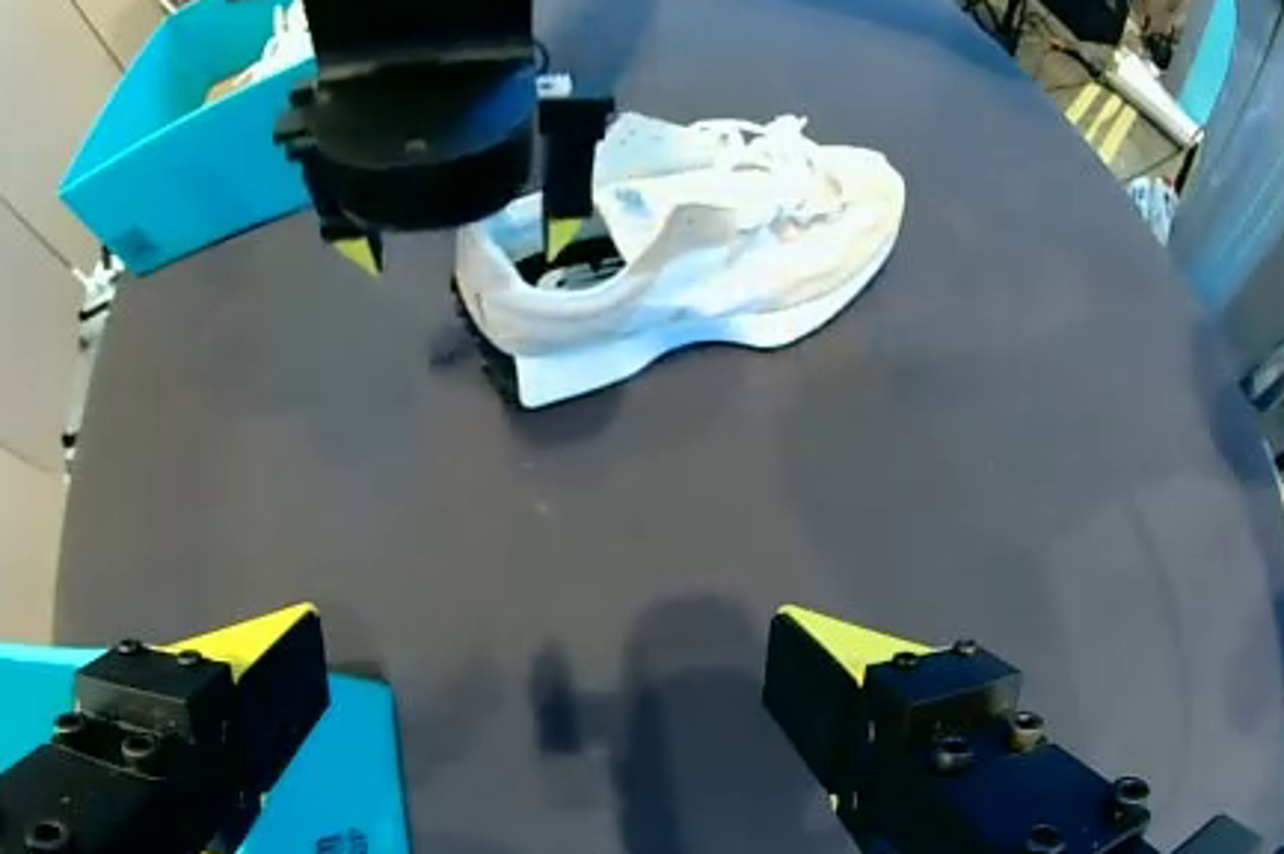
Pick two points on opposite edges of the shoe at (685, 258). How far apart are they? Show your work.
Real span ≈ 13.6 cm
Edge pixels: (650, 115), (708, 346)
Span in pixels = √((708 − 650)² + (346 − 115)²) = 238 px
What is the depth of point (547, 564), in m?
0.332
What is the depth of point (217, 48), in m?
0.684
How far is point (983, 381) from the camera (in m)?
0.321
